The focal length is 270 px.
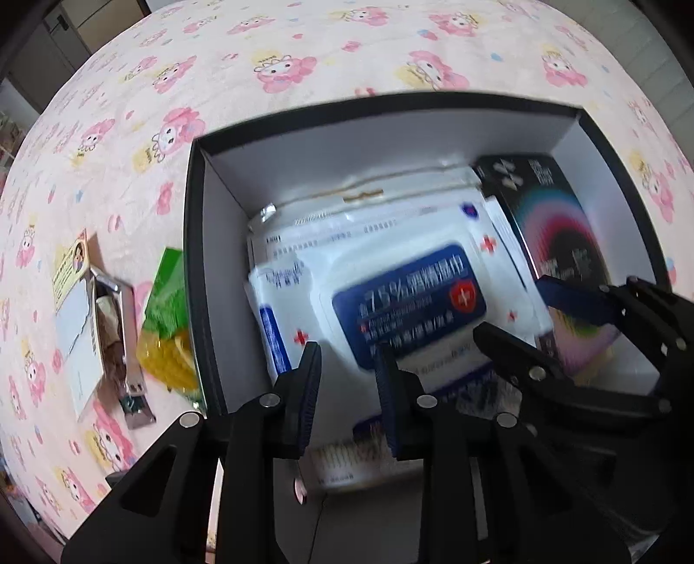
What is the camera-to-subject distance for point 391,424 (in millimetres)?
73

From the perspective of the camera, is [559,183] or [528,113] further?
[559,183]

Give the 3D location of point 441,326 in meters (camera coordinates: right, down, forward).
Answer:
(0.048, 0.021, 0.127)

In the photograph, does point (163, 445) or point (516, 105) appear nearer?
point (163, 445)

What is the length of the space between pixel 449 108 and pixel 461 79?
0.189 meters

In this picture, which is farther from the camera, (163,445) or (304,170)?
(304,170)

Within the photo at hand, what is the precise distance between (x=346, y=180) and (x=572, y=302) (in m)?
0.164

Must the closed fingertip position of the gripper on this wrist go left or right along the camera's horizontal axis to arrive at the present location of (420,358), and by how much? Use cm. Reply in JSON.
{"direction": "right", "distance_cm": 3.7}

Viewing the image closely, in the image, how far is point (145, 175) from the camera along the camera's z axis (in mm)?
205

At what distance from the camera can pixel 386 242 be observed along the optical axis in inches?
5.37

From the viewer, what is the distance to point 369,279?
0.131m

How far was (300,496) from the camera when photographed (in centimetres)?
12.1

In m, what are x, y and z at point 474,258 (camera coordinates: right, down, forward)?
(0.070, -0.013, 0.133)

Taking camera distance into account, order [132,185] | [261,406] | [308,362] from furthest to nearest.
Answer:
[132,185] → [308,362] → [261,406]

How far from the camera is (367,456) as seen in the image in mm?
129

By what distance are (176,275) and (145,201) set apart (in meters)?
0.129

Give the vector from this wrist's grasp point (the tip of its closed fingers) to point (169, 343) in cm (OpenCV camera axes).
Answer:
(-10.7, 0.2, 0.3)

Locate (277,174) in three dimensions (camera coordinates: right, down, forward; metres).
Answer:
(-0.042, -0.067, 0.152)

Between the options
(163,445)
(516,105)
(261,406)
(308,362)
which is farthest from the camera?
(516,105)

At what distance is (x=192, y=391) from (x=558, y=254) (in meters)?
0.281

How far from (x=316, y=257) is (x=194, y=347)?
7.5cm

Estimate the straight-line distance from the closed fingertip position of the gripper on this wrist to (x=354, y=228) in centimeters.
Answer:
7.3

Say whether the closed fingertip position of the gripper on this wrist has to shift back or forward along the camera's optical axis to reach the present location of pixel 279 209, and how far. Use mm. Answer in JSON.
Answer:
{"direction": "forward", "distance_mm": 41}

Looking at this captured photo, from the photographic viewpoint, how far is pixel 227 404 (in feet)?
0.289

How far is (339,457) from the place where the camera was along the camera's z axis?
129mm

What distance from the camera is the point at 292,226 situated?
0.530 ft

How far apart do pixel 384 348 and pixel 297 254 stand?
64 millimetres
